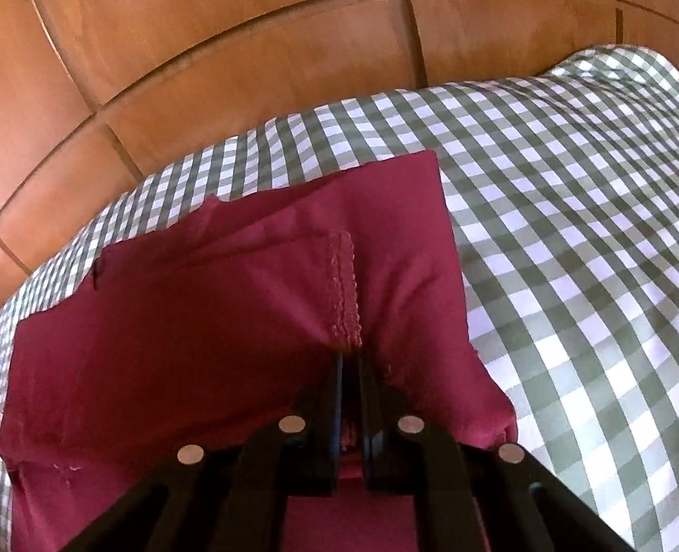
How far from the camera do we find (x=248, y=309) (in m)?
0.147

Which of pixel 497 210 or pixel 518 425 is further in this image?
pixel 497 210

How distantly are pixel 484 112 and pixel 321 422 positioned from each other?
0.280 meters

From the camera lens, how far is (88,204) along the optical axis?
1.215ft

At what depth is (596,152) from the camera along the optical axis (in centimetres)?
18.9

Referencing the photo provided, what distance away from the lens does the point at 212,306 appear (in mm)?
155

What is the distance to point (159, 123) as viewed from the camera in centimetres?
32.3

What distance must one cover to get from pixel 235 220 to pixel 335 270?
0.337 ft

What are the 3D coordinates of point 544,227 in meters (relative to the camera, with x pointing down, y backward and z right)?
(-0.029, -0.164, 0.122)

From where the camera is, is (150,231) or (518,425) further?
(150,231)

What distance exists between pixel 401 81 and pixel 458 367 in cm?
37.0

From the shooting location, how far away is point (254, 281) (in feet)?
0.507

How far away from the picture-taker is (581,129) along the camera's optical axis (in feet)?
0.671

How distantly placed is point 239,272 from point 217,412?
70mm

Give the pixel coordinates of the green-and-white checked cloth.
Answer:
(609, 224)

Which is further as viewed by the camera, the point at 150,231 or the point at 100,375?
the point at 150,231

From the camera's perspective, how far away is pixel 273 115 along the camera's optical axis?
35.7 cm

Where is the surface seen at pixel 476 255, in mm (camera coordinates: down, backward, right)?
(-11, -162, 73)

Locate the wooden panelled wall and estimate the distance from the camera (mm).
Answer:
(188, 35), 255 mm
